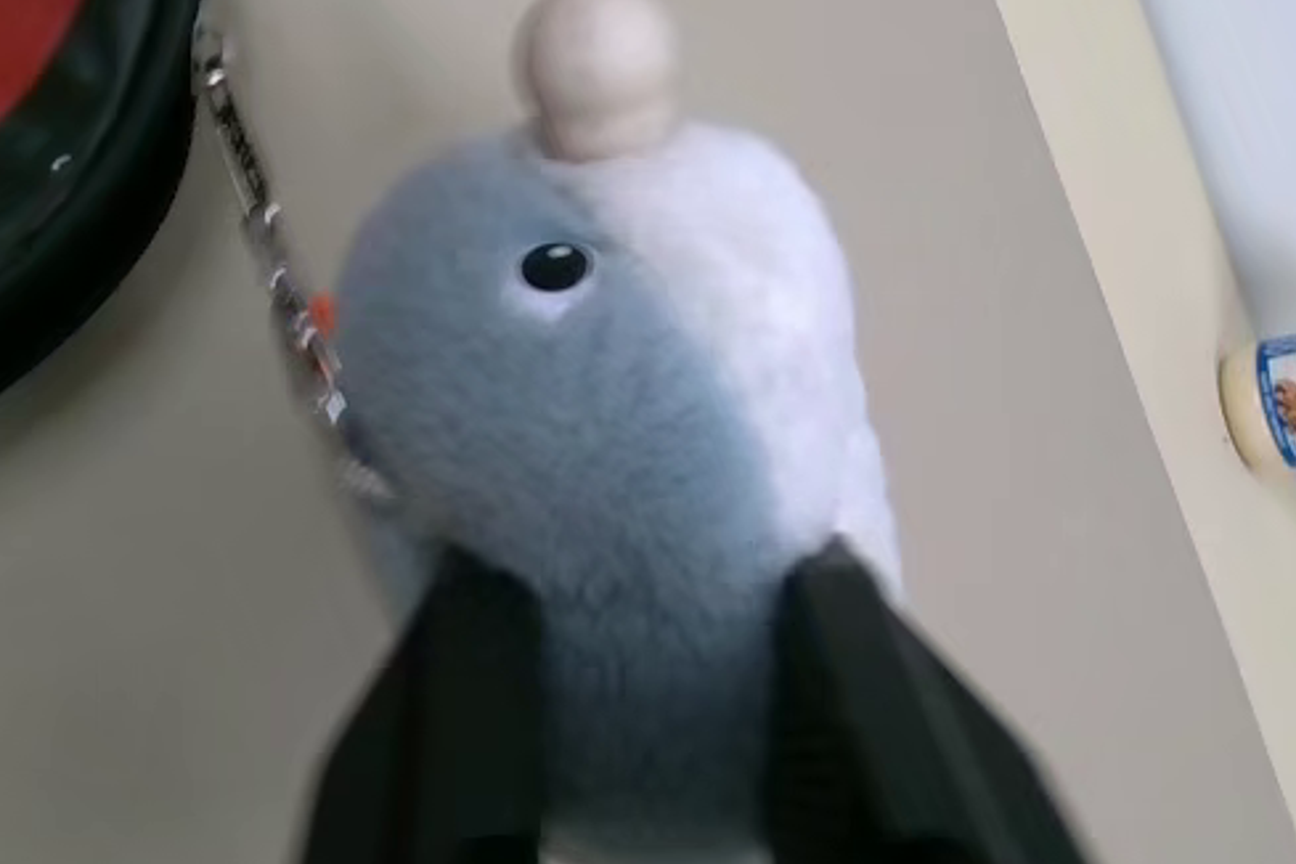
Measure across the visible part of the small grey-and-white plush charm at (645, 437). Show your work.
Real span ≈ 4.3 cm
Edge pixels: (406, 495), (865, 385)
Span in the image = sqrt((865 - 406)^2 + (495 - 385)^2) = 472 px
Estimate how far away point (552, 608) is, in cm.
8.1
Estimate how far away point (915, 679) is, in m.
0.072
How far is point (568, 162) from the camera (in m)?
0.090
